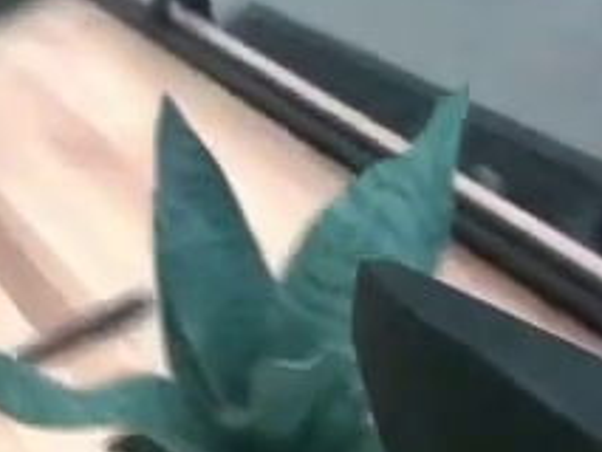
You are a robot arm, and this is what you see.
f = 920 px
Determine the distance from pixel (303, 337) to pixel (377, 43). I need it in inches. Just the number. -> 76.1
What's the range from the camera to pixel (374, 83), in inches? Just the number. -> 43.9
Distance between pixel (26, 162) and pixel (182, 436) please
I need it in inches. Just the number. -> 16.0
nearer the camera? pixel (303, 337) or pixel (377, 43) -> pixel (303, 337)
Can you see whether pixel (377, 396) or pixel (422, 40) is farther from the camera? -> pixel (422, 40)
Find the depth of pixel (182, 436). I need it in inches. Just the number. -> 12.4
